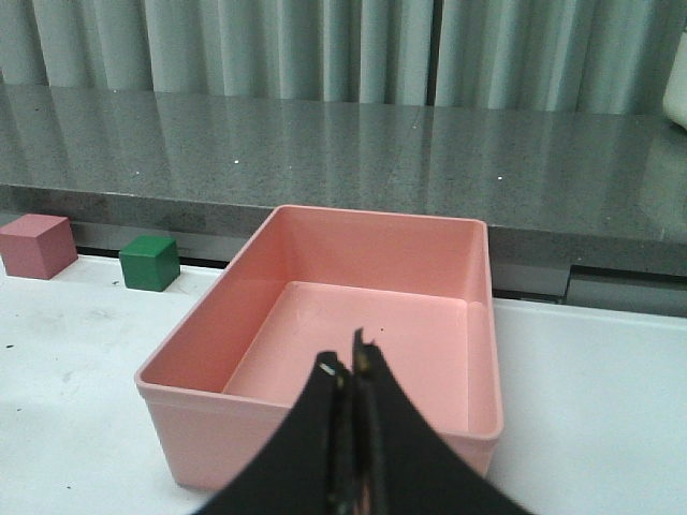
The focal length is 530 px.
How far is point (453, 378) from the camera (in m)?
0.497
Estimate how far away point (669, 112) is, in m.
0.959
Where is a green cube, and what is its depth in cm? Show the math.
Location: (148, 260)
Opposite edges: (149, 236), (149, 290)
Span in pixels = 290 - 236 = 54 px
Real span ≈ 6.7 cm
Distance = focal length * real span / span in pixels = 530 * 6.7 / 54 = 65.8 cm
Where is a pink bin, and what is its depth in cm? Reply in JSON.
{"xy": [320, 274], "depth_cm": 63.8}
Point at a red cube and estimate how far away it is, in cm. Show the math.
Location: (37, 244)
Opposite edges: (38, 215), (38, 278)
Span in pixels = 278 - 215 = 63 px
Real span ≈ 8.3 cm
Distance = focal length * real span / span in pixels = 530 * 8.3 / 63 = 69.8 cm
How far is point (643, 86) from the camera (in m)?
1.076
